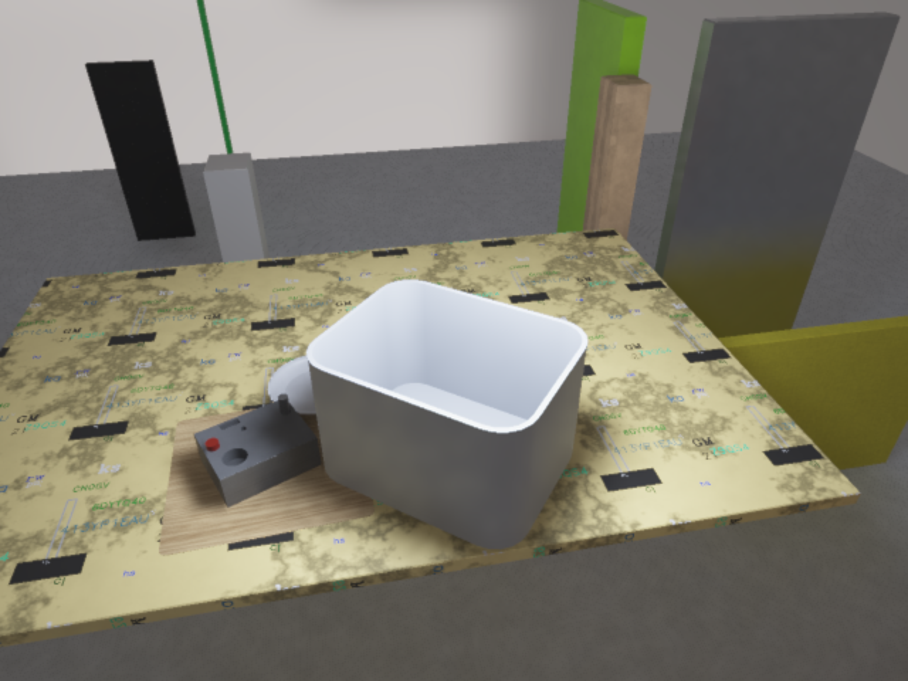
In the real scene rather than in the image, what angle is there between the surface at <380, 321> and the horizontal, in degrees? 90
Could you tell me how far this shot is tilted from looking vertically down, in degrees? 55
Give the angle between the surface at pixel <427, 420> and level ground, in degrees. 90
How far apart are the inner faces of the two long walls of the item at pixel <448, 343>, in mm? 301
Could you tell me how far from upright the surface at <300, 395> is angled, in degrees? 90
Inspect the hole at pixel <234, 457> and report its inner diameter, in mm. 44
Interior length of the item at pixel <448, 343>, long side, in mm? 387
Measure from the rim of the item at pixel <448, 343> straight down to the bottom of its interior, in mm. 245
